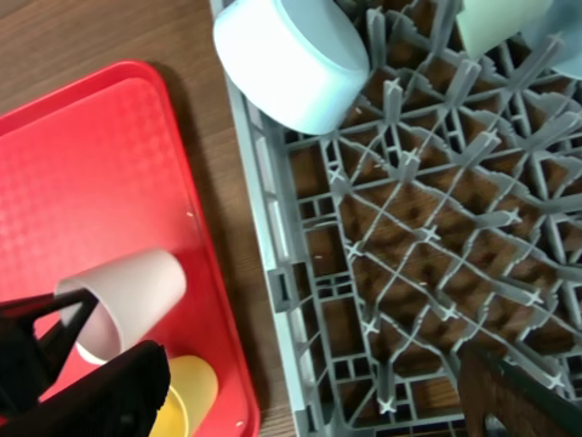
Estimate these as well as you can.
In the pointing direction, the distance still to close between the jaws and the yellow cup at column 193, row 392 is 16.2 centimeters.
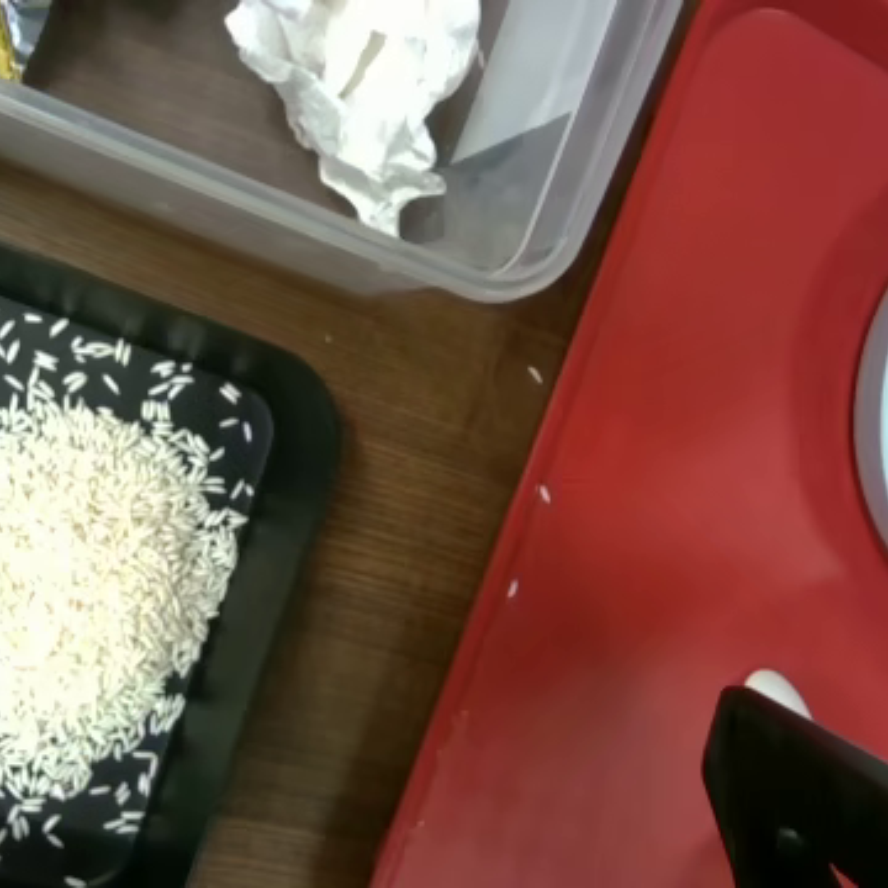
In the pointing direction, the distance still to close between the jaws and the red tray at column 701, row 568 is 17.4 centimeters.
